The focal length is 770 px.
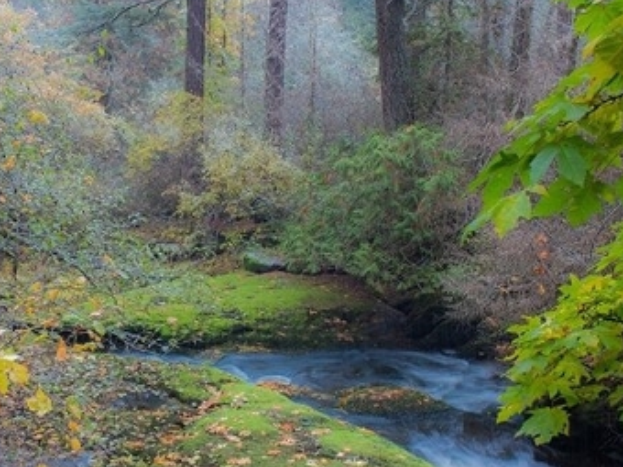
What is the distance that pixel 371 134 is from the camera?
51.7ft

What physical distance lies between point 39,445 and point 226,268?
36.4 ft

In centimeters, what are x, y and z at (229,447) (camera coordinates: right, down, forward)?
(-87, 227, 797)

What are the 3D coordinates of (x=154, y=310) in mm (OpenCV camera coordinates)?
(-2830, 1384, 13542)

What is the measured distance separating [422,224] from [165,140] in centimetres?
771

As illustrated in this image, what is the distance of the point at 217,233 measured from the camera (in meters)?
18.8

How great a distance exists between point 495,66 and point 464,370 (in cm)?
554

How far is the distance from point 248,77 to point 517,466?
59.5ft

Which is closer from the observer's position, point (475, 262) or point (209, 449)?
point (209, 449)

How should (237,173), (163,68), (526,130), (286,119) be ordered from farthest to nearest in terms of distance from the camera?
(163,68) > (286,119) > (237,173) > (526,130)

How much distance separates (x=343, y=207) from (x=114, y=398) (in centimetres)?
762

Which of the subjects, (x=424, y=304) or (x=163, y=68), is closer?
(x=424, y=304)

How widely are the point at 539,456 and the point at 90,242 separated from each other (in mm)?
6453

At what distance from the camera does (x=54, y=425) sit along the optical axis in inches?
299

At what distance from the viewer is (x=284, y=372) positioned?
42.4 feet

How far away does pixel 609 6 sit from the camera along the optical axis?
86.0 inches

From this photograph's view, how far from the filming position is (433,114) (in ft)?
53.9

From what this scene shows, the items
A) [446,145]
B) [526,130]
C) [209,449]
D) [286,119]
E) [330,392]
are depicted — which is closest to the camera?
[526,130]

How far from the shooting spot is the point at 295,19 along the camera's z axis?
2665 centimetres

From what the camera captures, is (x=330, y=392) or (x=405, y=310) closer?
(x=330, y=392)

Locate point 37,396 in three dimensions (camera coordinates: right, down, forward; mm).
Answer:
(-1348, 801, 3601)

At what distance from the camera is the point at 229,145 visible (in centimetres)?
1795

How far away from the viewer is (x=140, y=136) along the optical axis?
19.4m
